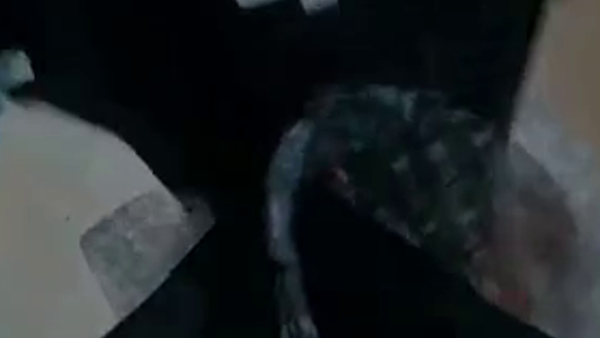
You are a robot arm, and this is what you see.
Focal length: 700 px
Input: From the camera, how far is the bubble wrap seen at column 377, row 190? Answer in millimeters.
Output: 107 mm.
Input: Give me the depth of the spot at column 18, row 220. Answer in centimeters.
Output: 33.8 cm.
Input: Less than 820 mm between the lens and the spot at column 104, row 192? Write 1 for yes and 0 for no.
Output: 1
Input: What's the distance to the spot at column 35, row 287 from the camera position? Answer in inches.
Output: 12.2 in.
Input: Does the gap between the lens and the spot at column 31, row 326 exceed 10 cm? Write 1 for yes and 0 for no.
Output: 1
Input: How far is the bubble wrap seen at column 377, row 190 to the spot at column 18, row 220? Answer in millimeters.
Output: 278 mm.
